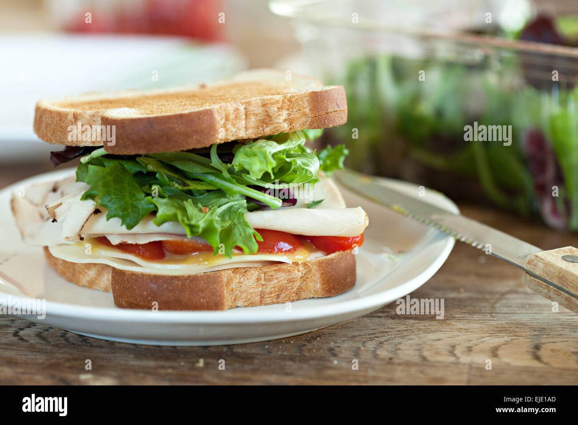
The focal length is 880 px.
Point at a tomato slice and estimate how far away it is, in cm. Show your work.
Pixel: (138, 249)
Edges: (98, 241), (165, 254)
Size in pixels = √((165 - 98)² + (254 - 241)²) = 68 px
True size ≈ 2.6 cm
Depth = focal length × true size / size in pixels = 880 × 2.6 / 68 = 33.6 cm
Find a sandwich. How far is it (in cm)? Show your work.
Pixel: (196, 194)
Edges: (14, 194), (363, 211)
Size in pixels = √((363 - 14)² + (211 - 194)²) = 349 px
True size ≈ 13.4 cm
Depth = focal length × true size / size in pixels = 880 × 13.4 / 349 = 33.8 cm
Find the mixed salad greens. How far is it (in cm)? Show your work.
Pixel: (206, 185)
Edges: (83, 194), (342, 166)
Size in pixels = √((342 - 83)² + (194 - 166)²) = 261 px
True size ≈ 9.9 cm
Depth = focal length × true size / size in pixels = 880 × 9.9 / 261 = 33.4 cm
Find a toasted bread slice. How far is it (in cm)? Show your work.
Pixel: (194, 113)
Edges: (34, 127), (346, 102)
Size in pixels = √((346 - 34)² + (127 - 102)²) = 313 px
True size ≈ 12.2 cm
Depth = focal length × true size / size in pixels = 880 × 12.2 / 313 = 34.3 cm
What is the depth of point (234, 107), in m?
0.33
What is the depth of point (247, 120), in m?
0.33
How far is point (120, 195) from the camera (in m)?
0.33
